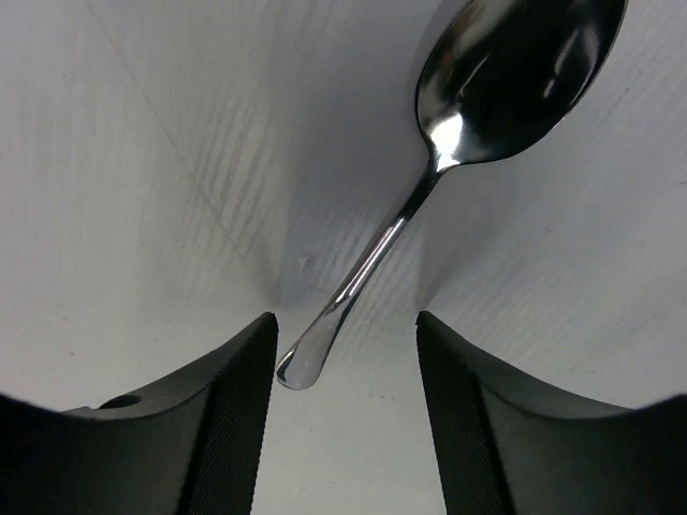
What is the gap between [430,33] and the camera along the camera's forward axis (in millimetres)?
99

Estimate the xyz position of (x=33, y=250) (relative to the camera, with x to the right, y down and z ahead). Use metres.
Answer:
(-0.109, -0.005, 0.143)

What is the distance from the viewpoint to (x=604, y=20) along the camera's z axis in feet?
0.298

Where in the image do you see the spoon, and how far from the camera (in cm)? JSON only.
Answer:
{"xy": [411, 207], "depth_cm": 12.6}

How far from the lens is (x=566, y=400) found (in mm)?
73

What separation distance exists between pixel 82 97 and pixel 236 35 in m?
0.046

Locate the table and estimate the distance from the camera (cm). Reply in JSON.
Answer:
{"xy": [161, 161], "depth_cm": 12.1}

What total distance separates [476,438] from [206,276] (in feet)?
0.338

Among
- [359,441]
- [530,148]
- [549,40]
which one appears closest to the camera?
[549,40]

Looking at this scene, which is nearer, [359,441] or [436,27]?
[436,27]

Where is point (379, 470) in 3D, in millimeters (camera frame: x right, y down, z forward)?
(15, 113, 230)

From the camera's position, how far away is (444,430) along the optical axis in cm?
11.1

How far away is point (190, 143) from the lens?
117mm

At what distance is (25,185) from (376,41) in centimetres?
11.3

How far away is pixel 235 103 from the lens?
11.0 cm

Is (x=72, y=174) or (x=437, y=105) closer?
(x=437, y=105)

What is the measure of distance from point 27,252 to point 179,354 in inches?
2.57

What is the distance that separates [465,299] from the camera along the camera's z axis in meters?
0.150

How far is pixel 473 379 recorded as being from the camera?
0.288ft
